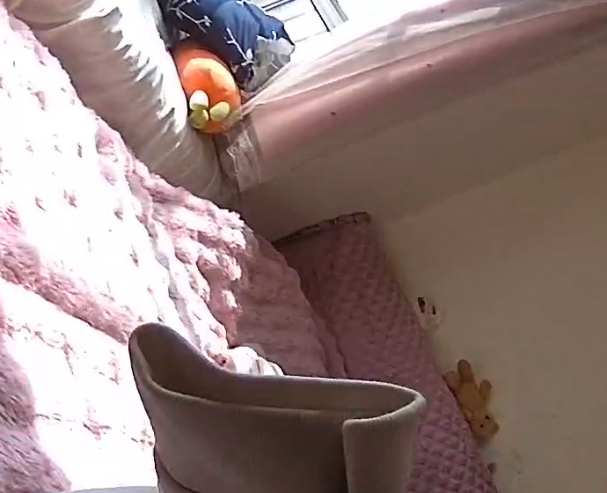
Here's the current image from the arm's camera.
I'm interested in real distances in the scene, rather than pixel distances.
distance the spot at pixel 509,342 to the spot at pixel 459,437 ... 47 centimetres
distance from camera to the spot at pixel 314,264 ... 224 centimetres
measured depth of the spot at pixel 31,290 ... 54 centimetres
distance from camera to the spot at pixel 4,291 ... 49 centimetres
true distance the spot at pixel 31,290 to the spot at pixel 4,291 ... 6 centimetres
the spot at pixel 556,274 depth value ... 241 centimetres
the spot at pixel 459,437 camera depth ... 206 centimetres
